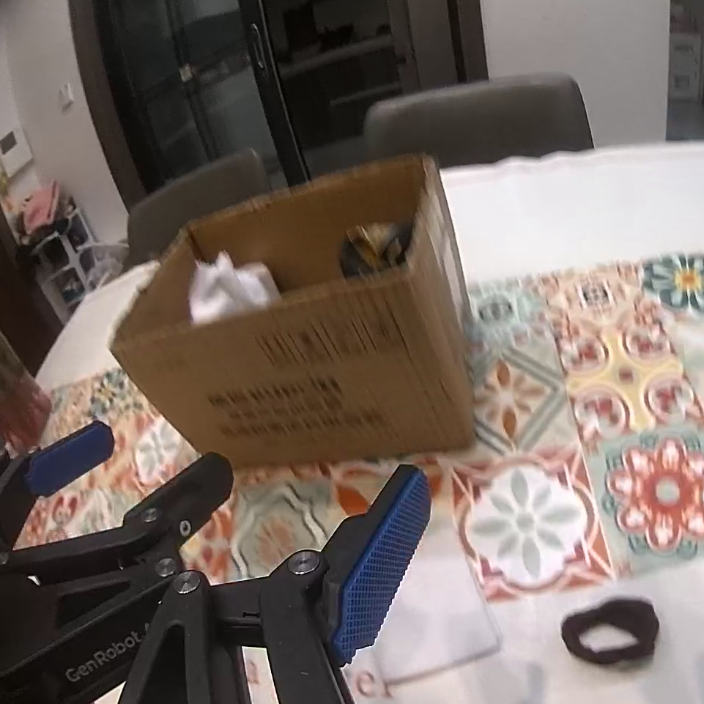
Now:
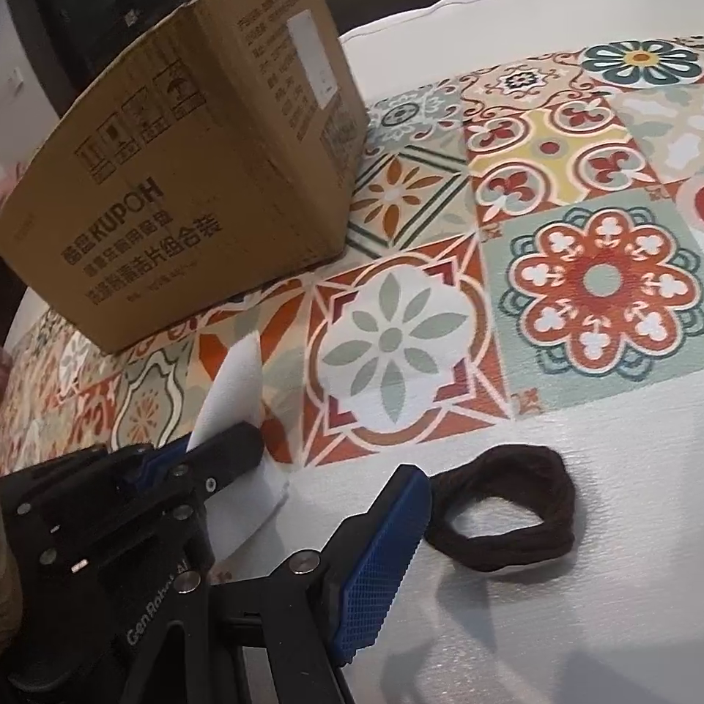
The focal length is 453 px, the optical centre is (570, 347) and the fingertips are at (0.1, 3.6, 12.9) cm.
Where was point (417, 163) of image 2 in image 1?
[522, 371]
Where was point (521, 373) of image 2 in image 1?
[619, 551]
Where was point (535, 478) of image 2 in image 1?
[634, 616]
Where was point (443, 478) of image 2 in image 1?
[578, 616]
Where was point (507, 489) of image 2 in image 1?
[615, 621]
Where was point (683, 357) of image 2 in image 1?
out of view
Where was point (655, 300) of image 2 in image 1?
[700, 506]
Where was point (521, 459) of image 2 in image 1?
[626, 605]
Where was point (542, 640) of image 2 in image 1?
out of view
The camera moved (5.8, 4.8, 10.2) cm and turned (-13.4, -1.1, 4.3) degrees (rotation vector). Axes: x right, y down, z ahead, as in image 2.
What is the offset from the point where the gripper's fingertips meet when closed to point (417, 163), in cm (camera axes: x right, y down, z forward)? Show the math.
Same point in image 1: (522, 371)
Lens distortion: too large to triangulate
Depth ≈ 23.8 cm
Right of the camera ≈ -8.9 cm
Down from the camera ≈ -10.8 cm
From the fingertips = (right, down, depth) − fingertips = (-8.9, -10.8, 23.8) − (0.1, 3.6, 12.9) = (-9.0, -14.4, 10.9) cm
Between the fingers? no
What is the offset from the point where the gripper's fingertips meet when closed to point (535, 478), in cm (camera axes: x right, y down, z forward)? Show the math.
Same point in image 1: (634, 616)
Lens distortion: too large to triangulate
Depth ≈ 13.5 cm
Right of the camera = (x − centre x) × depth ÷ focal length = (535 − 570) × 13.5 ÷ 453 = -1.0 cm
Down from the camera = (y − centre y) × depth ÷ focal length = (478 − 347) × 13.5 ÷ 453 = 3.9 cm
From the fingertips = (right, down, depth) − fingertips = (-1.0, 3.9, 13.5) − (0.1, 3.6, 12.9) = (-1.1, 0.3, 0.6) cm
Between the fingers? yes
